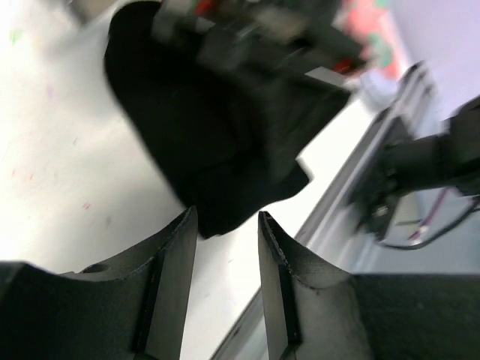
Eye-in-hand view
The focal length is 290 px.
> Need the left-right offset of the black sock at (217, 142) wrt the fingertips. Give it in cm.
left 1.0
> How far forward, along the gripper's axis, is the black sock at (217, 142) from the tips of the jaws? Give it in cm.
7.5
